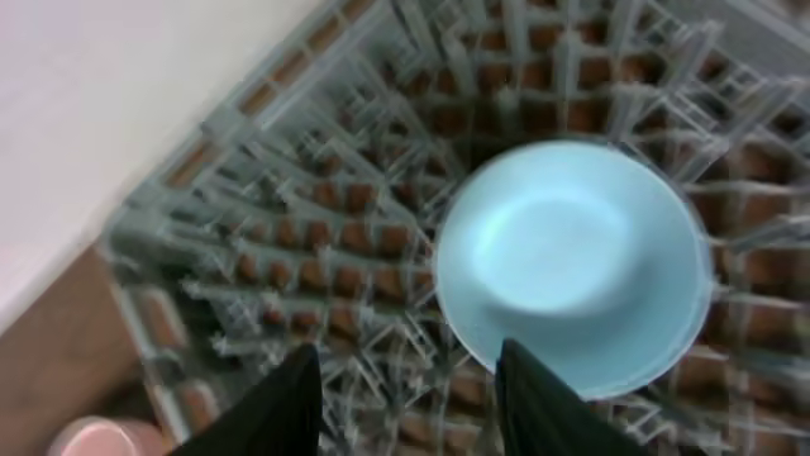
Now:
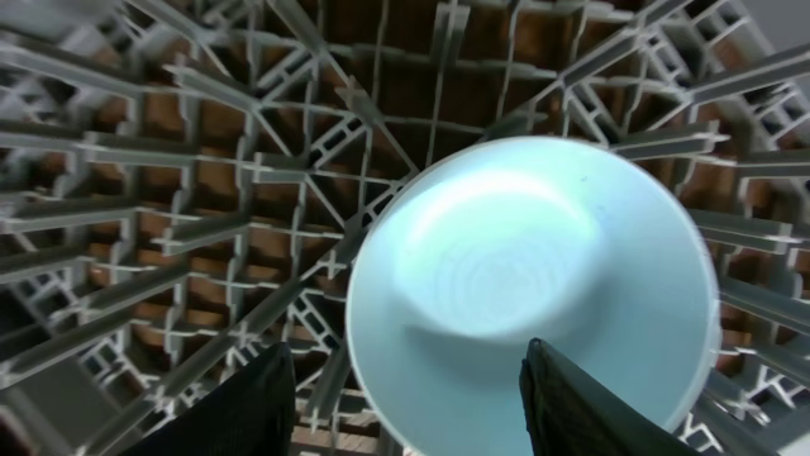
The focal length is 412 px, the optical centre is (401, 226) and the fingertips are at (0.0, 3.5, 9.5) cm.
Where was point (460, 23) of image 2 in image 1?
[513, 104]
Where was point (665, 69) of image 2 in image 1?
[698, 123]
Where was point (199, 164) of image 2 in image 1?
[345, 227]
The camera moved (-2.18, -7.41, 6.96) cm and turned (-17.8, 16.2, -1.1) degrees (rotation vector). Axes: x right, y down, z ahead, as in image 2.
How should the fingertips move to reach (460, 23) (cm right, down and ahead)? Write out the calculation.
In image 1: (513, 104)
Lens distortion: small
Without the rotation = (513, 104) rotated by (17.8, -16.2, 1.1) degrees = (405, -45)
Parallax in y = -45 - 23 = -68 px
Pixels from centre = -45 - 226 = -271 px
Depth = (focal length · move down - pixels from centre · move ahead) / parallax = (412 · (-7.41) - (-271) · 6.96) / (-68) = (-3052.92 - (-1886.16)) / (-68) = -1166.76 / (-68) = 17.2 cm
Right of the camera = (x - centre x) · depth / focal length = (460 - 401) · 17.2 / 412 = 2.5 cm
Down from the camera = (y - centre y) · depth / focal length = (23 - 226) · 17.2 / 412 = -8.5 cm
Offset = (right, down, depth) - fingertips = (2.5, -8.5, 17.2) - (0.0, 3.5, 9.5) = (2.5, -12.0, 7.7) cm
If I closed now, would that point be between the fingertips? no
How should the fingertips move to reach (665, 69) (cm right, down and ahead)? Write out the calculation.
In image 1: (698, 123)
Lens distortion: small
Without the rotation = (698, 123) rotated by (17.8, -16.2, 1.1) degrees = (574, 4)
Parallax in x = 574 - 665 = -91 px
Pixels from centre = 574 - 401 = 173 px
Depth = (focal length · move right - pixels from centre · move ahead) / parallax = (412 · (-2.18) - 173 · 6.96) / (-91) = (-898.16 - 1204.08) / (-91) = -2102.24 / (-91) = 23.1 cm
Right of the camera ≈ 15.0 cm
Down from the camera ≈ -8.9 cm
Offset = (right, down, depth) - fingertips = (15.0, -8.9, 23.1) - (0.0, 3.5, 9.5) = (15.0, -12.4, 13.6) cm
If I closed now, would that point be between the fingertips? no
